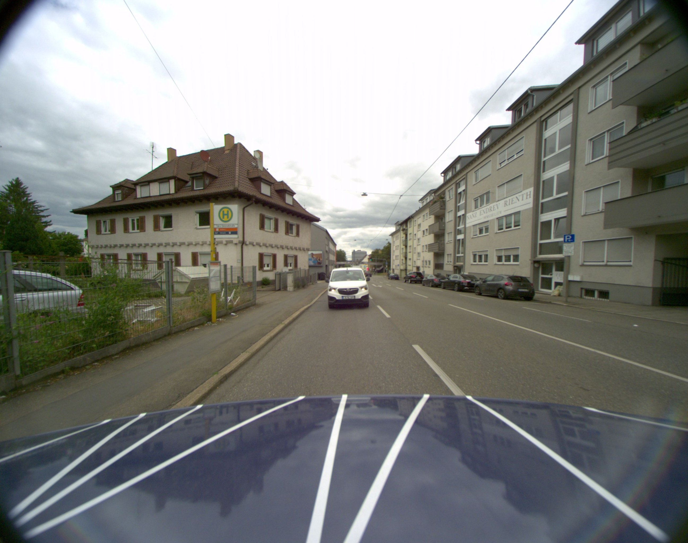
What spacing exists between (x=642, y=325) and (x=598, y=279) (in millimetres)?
5904

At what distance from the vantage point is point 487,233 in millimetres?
23454

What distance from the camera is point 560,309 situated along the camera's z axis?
448 inches

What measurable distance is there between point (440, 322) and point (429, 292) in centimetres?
1152

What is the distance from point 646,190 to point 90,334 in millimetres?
19647

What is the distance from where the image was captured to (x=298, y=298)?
1432 centimetres

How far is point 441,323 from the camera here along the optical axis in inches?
295

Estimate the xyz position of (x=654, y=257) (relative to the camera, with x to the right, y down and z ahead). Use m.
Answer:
(13.15, -0.72, 10.27)

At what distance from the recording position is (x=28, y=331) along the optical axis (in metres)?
3.08

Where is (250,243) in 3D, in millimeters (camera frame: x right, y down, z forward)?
(-6637, -2133, 16943)

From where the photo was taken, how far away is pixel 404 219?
204ft

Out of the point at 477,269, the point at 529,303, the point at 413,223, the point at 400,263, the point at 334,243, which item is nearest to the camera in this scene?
the point at 529,303

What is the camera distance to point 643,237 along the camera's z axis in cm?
1054

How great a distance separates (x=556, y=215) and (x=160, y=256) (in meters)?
27.8

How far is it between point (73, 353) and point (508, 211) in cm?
2441

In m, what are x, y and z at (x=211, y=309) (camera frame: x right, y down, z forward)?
(-3.72, 0.97, 6.71)

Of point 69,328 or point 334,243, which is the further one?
point 334,243

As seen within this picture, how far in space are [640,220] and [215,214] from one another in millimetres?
15920

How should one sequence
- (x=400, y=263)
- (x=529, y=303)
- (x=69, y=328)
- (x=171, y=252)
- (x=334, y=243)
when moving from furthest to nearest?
(x=334, y=243), (x=400, y=263), (x=171, y=252), (x=529, y=303), (x=69, y=328)

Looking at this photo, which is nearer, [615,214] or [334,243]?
[615,214]

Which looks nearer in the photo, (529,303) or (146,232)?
(529,303)

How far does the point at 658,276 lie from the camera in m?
10.2

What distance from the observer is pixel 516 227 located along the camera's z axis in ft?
62.4
